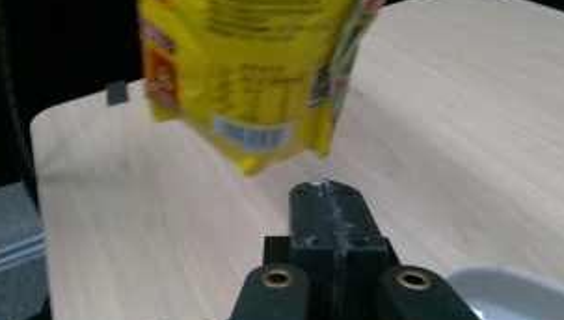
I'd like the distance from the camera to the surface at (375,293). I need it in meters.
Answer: 0.076 m
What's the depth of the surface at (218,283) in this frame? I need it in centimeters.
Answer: 24.0 cm
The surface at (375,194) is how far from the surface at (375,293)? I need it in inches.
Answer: 8.5 in
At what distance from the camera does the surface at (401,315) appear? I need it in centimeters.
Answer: 6.1 cm
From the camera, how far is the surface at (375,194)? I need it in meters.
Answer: 0.287 m
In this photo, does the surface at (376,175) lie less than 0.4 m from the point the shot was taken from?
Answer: Yes
